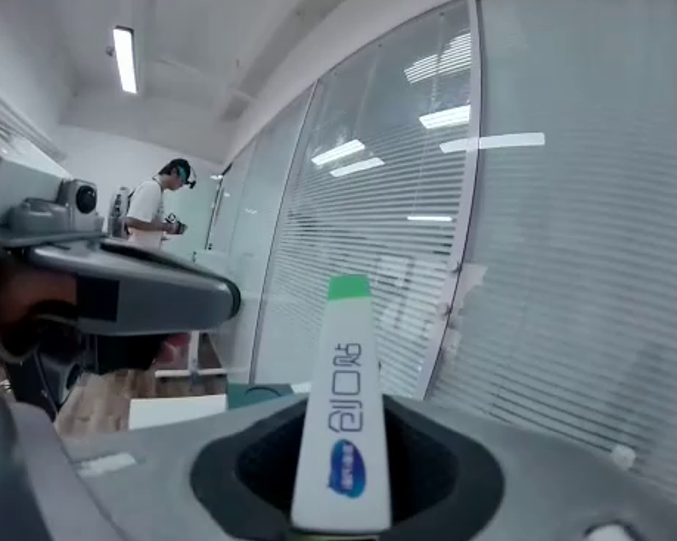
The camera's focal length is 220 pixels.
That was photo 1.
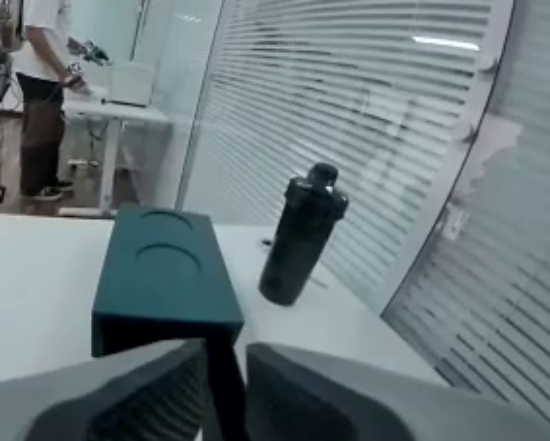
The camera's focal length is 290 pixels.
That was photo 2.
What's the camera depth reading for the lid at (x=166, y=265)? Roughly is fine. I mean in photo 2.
13in from the camera.
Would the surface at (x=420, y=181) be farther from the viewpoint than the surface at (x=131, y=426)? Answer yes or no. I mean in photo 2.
yes
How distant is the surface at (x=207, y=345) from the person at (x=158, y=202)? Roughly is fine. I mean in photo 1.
My estimate is 57in.
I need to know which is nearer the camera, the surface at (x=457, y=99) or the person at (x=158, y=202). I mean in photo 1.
The surface at (x=457, y=99) is in front.
